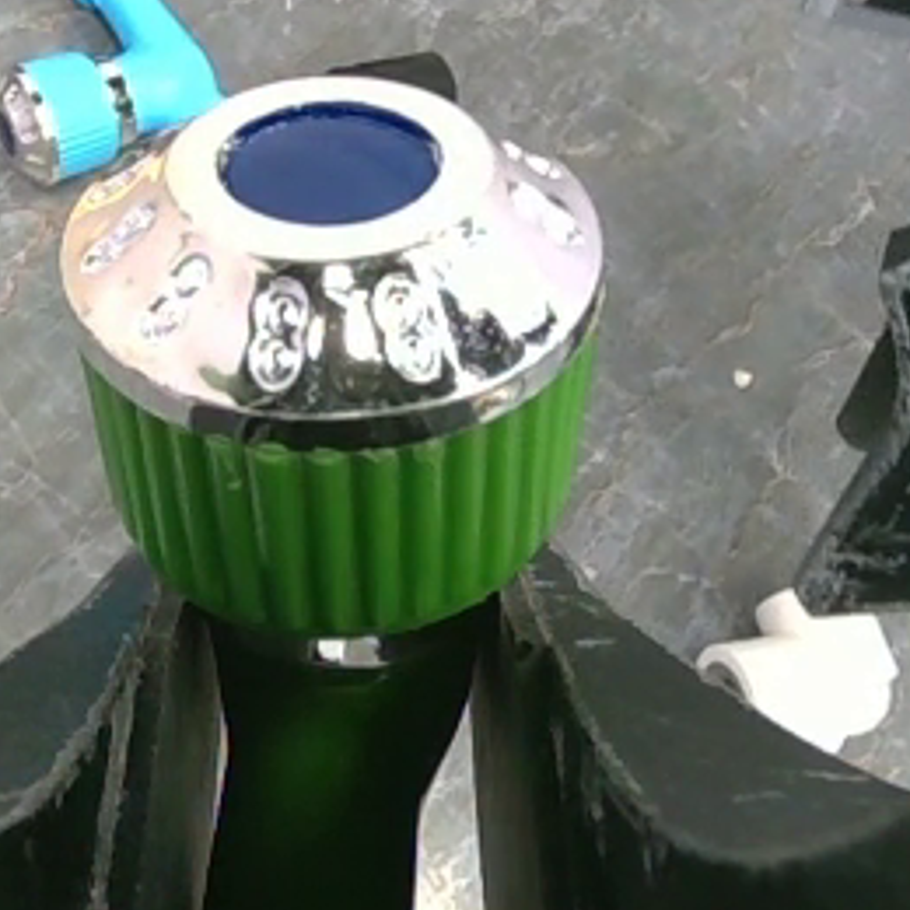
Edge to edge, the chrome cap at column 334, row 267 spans 0.038 metres.
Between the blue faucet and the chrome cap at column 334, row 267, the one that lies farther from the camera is the blue faucet.
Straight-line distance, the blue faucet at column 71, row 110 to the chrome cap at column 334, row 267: 0.346 metres.
